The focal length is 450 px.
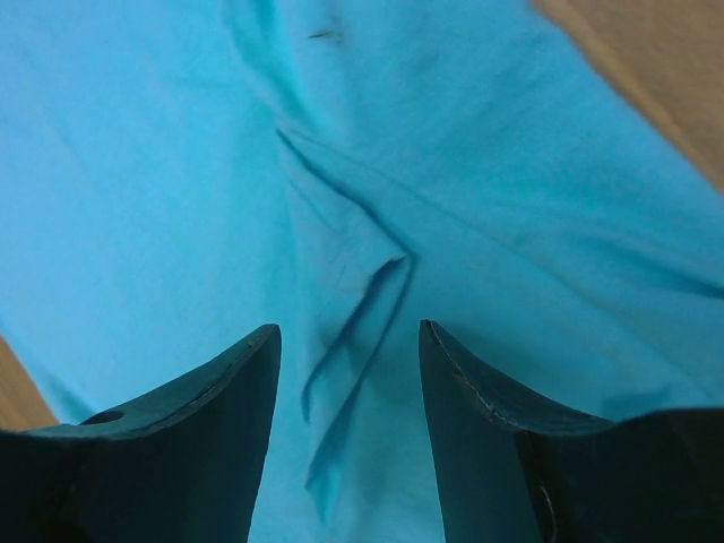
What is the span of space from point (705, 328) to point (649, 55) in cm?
7.6

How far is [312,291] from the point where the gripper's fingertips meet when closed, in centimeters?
3.0

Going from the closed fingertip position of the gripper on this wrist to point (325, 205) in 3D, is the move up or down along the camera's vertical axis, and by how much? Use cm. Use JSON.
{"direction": "up", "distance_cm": 4.4}

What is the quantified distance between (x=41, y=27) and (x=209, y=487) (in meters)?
0.243

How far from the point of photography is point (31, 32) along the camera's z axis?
0.217 m

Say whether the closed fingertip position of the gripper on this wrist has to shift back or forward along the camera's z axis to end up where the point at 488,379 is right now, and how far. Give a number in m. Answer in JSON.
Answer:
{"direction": "back", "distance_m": 0.055}

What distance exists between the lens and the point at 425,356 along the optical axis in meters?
0.131

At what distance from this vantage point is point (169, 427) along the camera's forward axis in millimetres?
67

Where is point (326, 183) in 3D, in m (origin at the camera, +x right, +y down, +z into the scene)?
(-0.013, -0.032, 0.157)

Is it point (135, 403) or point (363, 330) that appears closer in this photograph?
point (135, 403)

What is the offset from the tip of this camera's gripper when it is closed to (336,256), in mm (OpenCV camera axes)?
(-5, -26, 13)

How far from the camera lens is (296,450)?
0.680 ft

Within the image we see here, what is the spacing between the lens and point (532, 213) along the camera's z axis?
5.27 inches

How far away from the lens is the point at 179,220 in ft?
0.673

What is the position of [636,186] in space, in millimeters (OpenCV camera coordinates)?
(75, -24, 122)

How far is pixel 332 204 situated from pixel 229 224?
0.060 metres

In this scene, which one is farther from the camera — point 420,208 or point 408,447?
point 408,447

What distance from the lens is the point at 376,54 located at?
0.458ft

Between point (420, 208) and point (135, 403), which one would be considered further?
point (420, 208)

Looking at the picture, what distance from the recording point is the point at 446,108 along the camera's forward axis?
0.137 meters

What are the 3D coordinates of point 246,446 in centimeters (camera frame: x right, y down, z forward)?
(-2.7, 4.0, 10.3)

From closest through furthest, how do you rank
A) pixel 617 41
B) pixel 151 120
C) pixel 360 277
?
pixel 617 41, pixel 360 277, pixel 151 120

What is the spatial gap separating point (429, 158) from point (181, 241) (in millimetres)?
126

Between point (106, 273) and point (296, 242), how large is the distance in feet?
0.424

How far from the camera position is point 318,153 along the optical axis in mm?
155

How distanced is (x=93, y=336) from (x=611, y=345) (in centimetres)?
26.2

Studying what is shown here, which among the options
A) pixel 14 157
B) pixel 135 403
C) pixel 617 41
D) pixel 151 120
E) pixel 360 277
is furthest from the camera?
pixel 14 157
